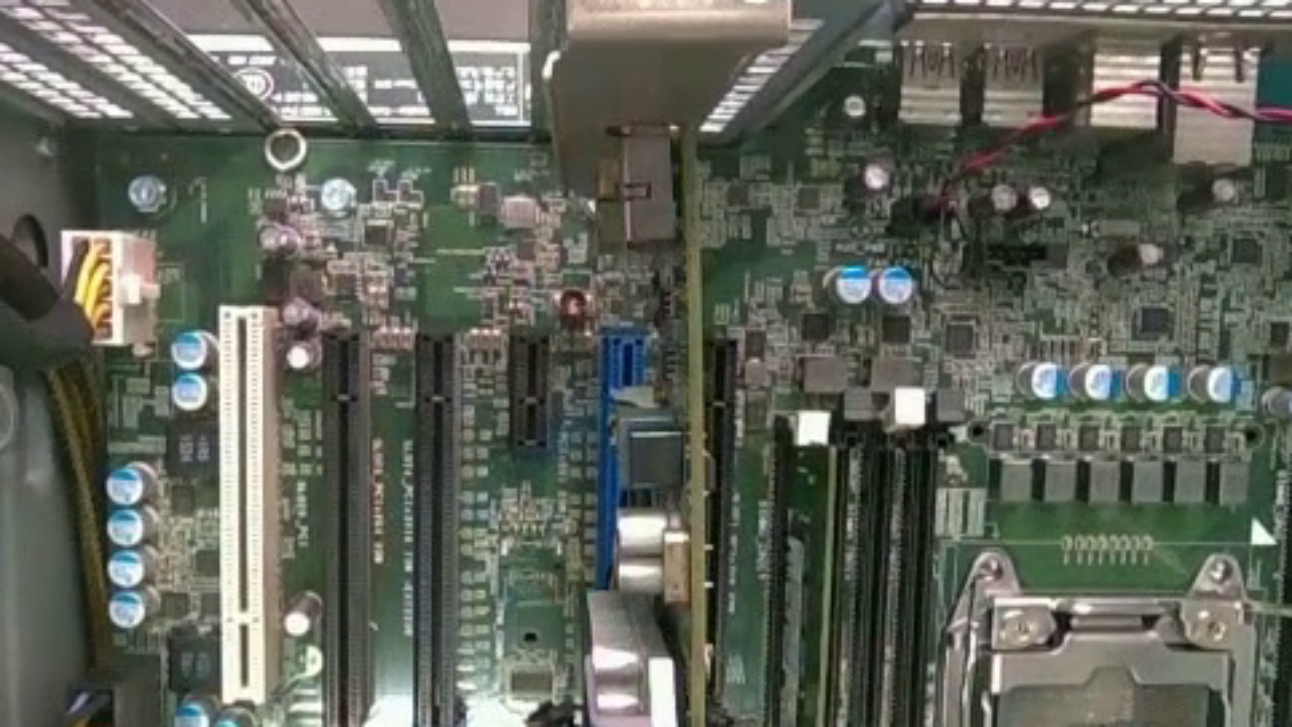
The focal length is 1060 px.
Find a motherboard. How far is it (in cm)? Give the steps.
Pixel: (1003, 414)
Edges: (114, 439), (1288, 518)
Size in the image = sqrt((1288 - 114)^2 + (518 - 439)^2) = 1177 px
Actual size: about 27.4 cm
Distance from the camera = focal length * actual size / size in the image = 1060 * 27.4 / 1177 = 24.7 cm
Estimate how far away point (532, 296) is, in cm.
23.8
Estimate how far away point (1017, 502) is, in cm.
24.5
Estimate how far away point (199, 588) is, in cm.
23.9
